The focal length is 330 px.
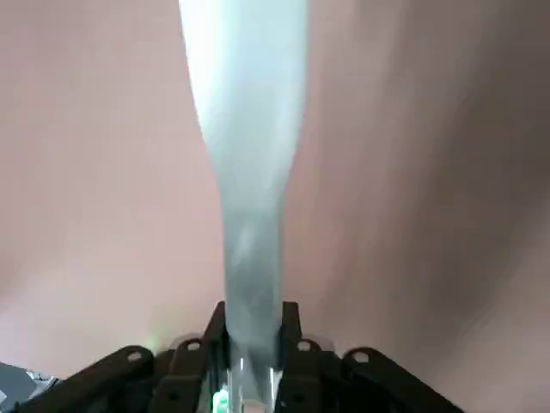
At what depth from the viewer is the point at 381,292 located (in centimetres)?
40.5

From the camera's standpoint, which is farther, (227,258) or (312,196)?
(312,196)

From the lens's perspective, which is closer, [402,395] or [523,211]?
[402,395]

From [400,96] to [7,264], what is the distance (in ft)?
2.117

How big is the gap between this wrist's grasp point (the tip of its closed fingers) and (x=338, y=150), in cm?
20.5

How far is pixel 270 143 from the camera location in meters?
0.118

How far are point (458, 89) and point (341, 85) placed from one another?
0.305ft

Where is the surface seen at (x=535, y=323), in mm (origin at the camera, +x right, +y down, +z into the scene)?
(300, 130, 382)

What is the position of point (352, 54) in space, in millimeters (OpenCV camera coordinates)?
(62, -126, 268)

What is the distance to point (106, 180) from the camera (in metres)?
0.400

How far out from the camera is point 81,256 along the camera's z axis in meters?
0.497

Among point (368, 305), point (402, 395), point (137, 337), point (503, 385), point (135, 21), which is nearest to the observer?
point (402, 395)

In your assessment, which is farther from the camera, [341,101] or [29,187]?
[29,187]

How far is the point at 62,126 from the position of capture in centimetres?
37.1

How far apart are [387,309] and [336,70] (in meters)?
0.294

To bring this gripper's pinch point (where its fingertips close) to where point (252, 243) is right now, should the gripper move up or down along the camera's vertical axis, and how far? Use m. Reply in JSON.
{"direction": "up", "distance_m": 0.038}

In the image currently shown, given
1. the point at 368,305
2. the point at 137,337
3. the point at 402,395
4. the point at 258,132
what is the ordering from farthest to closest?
1. the point at 137,337
2. the point at 368,305
3. the point at 258,132
4. the point at 402,395

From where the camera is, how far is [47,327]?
25.36 inches

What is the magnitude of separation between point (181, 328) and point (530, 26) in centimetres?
55.7

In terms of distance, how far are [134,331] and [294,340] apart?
55.8 cm

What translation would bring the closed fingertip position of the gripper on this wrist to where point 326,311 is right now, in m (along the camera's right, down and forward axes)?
(0.076, 0.084, 0.290)

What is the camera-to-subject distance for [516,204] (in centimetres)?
30.8

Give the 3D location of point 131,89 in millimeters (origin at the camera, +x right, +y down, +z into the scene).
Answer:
(-143, -120, 327)

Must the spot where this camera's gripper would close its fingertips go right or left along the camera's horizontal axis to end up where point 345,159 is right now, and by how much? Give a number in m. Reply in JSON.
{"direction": "right", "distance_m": 0.075}

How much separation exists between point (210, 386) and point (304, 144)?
248 mm

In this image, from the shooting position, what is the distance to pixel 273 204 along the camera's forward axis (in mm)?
127

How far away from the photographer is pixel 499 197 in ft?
1.013
